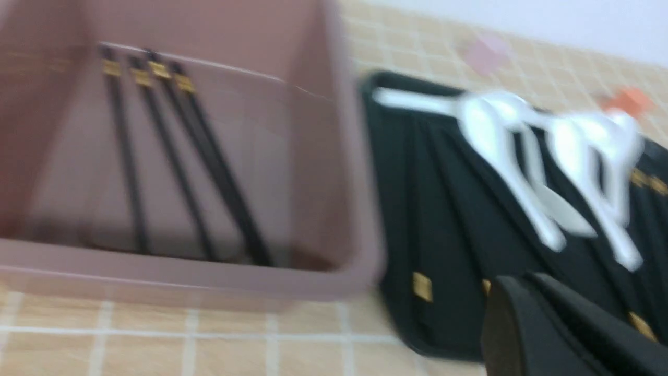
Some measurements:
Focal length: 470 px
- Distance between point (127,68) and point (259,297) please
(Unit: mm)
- About 282 millimetres
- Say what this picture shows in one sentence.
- A pinkish-brown bin holding thin black sticks with gold-coloured ends sits beside a black tray of white spoon-like utensils and more dark sticks.
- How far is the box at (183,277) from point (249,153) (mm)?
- About 191 millimetres
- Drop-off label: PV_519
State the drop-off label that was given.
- PV_519
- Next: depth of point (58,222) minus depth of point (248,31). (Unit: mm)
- About -118 millimetres
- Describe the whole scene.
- A pinkish-brown bin with a few black, gold-ended sticks in it stands on a light tan surface with pale lines. To its right is a black tray holding white spoon-like utensils and more dark sticks. The view is blurry, and a dark object, probably part of the gripper, shows at the lower right.
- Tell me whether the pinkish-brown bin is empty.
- No, it isn't empty.
